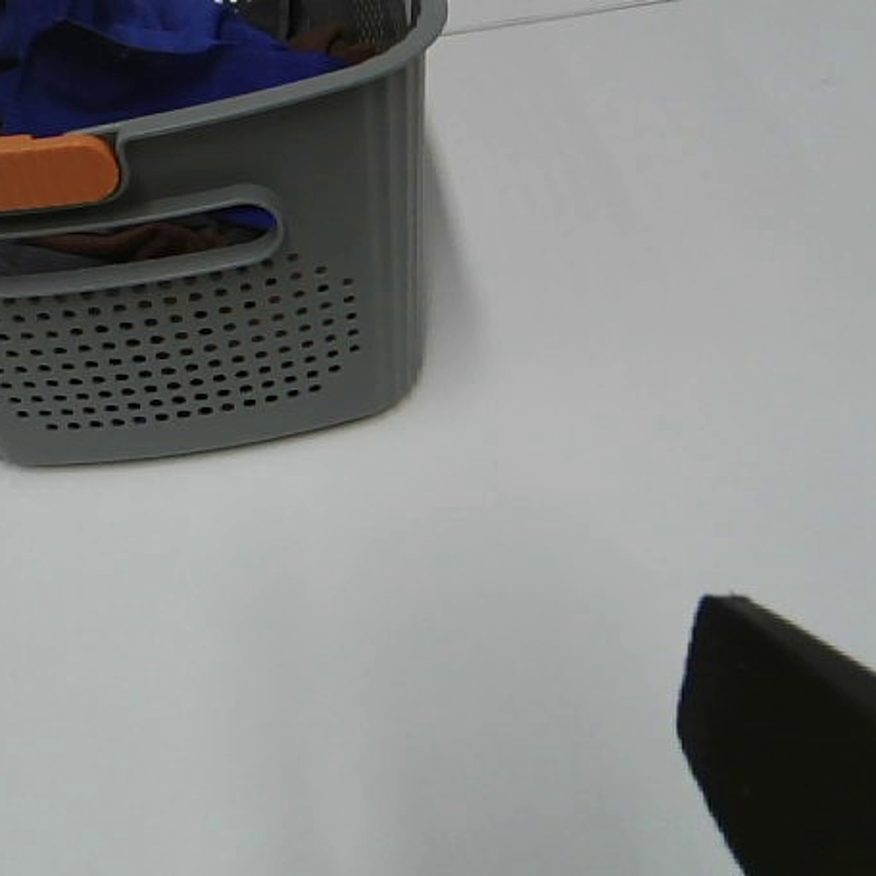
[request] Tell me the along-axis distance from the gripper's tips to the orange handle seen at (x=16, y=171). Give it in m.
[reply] The orange handle seen at (x=16, y=171): 0.220 m.
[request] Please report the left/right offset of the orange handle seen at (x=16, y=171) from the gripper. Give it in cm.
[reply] About 9.3 cm to the left, I think.
